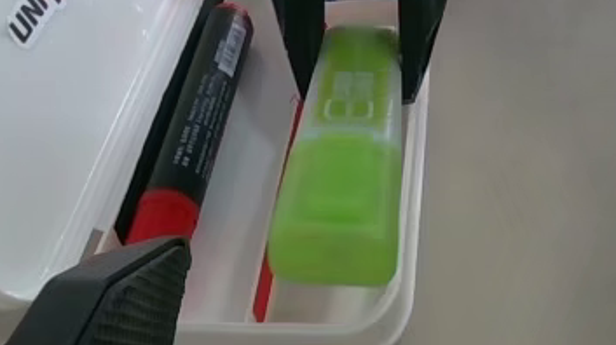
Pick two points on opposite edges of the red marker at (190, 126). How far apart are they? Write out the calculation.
True size ≈ 1.6 cm
Opposite edges: (171, 120), (221, 138)
Size in the image = sqrt((221 - 171)^2 + (138 - 120)^2) = 53 px
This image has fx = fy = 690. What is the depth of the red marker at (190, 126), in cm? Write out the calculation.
Distance = focal length * true size / size in the image = 690 * 1.6 / 53 = 20.8 cm
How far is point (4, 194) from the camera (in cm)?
18.2
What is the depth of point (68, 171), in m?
0.201
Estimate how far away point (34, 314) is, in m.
0.071
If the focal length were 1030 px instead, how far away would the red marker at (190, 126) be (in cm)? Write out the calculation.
Distance = focal length * true size / size in the image = 1030 * 1.6 / 53 = 31.1 cm
